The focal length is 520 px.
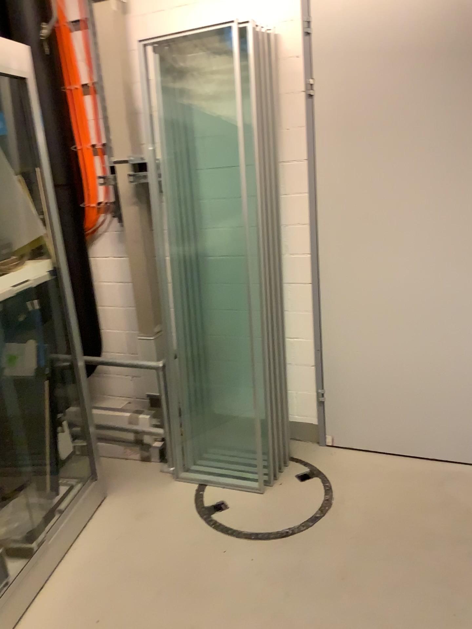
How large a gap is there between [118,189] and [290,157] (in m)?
0.88

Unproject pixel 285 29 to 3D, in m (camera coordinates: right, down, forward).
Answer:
(0.22, -1.21, 2.29)

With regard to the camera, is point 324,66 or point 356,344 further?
point 356,344

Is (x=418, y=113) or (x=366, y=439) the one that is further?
(x=366, y=439)

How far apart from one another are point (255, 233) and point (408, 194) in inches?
27.2

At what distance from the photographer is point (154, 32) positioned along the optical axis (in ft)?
7.38

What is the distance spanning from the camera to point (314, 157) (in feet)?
7.87

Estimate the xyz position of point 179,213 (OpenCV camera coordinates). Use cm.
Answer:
(-28, -47, 261)

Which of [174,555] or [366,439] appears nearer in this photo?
[174,555]

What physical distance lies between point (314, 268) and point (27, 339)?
4.49 feet

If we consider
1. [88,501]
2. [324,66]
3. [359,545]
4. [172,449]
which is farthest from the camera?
[172,449]

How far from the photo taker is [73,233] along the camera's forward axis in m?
2.93

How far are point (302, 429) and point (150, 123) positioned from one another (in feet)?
5.73

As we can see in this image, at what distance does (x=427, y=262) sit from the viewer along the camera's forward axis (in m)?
2.34

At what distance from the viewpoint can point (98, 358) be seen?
315cm

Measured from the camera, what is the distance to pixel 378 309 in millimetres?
2486

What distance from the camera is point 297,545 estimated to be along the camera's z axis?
2.10 meters

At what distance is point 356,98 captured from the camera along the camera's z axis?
2.26 m

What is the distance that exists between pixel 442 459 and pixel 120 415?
1743 mm

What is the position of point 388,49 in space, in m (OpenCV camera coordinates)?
(0.63, -1.06, 2.16)

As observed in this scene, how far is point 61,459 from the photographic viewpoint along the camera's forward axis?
257 centimetres

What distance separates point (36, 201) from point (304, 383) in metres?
1.58

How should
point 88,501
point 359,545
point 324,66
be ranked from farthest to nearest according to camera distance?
point 88,501 → point 324,66 → point 359,545
